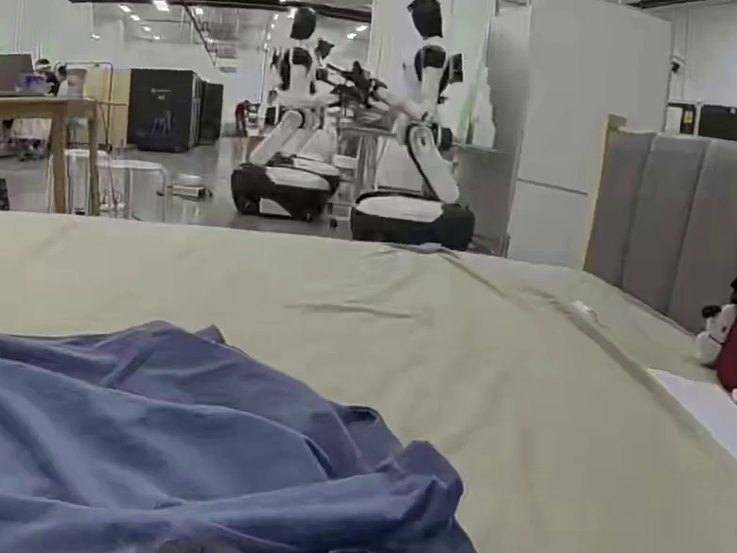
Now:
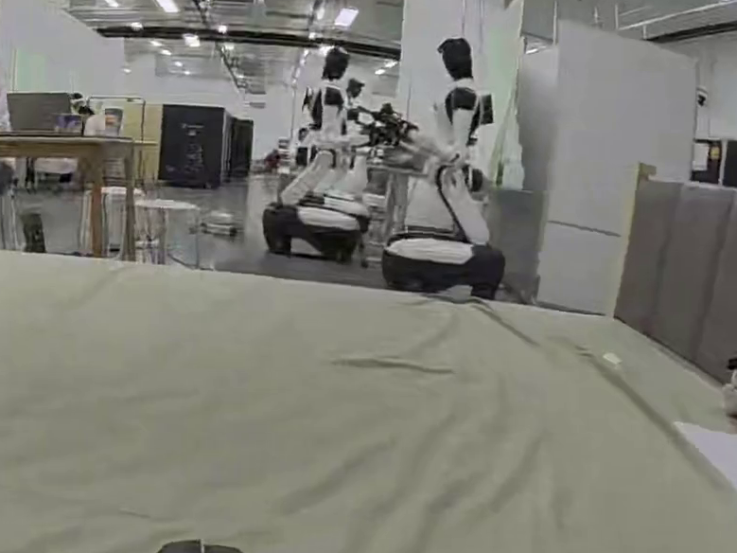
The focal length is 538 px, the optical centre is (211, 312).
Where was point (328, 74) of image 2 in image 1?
[297, 34]
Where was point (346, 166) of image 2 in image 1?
[315, 126]
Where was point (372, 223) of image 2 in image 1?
[341, 185]
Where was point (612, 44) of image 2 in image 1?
[586, 5]
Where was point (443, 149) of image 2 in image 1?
[412, 107]
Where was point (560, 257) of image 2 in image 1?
[530, 216]
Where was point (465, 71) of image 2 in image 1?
[434, 30]
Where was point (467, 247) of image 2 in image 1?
[437, 206]
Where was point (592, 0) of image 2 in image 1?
out of view
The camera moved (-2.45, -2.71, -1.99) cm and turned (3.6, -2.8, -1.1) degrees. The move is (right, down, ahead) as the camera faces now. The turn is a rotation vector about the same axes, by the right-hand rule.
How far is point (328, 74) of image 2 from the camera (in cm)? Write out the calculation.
Same point in image 1: (297, 34)
Lens distortion: too large to triangulate
Estimated depth ≈ 362.0 cm
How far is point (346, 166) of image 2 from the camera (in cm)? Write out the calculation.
Same point in image 1: (315, 126)
Lens distortion: too large to triangulate
Estimated depth ≈ 384.2 cm
